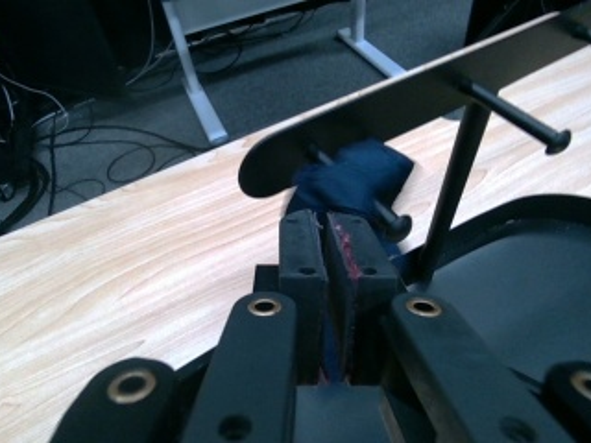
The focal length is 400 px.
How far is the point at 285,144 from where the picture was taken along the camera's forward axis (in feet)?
0.393

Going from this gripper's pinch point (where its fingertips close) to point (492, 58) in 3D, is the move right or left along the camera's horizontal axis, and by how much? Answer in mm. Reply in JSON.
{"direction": "right", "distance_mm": 66}

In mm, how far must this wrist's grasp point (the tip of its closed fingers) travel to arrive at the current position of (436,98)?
75

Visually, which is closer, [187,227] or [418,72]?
[418,72]

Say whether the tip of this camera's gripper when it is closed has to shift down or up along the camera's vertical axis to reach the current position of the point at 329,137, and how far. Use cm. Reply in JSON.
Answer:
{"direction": "up", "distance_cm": 3.3}

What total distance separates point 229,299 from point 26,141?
4.796ft

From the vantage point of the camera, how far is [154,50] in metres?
1.671

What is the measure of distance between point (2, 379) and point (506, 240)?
39.2 centimetres

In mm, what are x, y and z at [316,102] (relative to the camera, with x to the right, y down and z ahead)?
(77, -442, 1491)

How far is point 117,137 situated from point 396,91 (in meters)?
1.514

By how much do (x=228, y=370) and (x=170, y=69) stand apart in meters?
1.871

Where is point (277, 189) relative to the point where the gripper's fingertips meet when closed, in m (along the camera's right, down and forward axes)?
(-0.010, -0.017, 0.000)

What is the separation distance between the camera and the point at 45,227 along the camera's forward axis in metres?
0.371

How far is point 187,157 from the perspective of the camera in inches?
53.10

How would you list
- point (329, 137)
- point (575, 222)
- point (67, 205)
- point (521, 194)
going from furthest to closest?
point (67, 205) > point (521, 194) > point (575, 222) > point (329, 137)

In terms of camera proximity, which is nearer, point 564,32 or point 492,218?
point 564,32

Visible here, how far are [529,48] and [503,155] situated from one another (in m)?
0.246

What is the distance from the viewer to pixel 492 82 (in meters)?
0.156

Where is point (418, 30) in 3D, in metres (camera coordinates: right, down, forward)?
(0.538, -0.841, 1.775)

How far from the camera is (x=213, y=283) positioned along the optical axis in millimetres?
320

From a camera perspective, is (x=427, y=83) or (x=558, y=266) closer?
(x=427, y=83)

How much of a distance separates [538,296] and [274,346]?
0.287 metres

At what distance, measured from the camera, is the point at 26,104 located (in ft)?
4.817

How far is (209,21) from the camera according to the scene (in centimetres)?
143.1

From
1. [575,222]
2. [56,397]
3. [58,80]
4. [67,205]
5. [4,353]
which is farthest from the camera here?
[58,80]

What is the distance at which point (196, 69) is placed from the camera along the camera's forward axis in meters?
1.710

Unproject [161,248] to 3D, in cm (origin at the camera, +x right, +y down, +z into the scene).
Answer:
(-11.7, 2.3, 34.6)
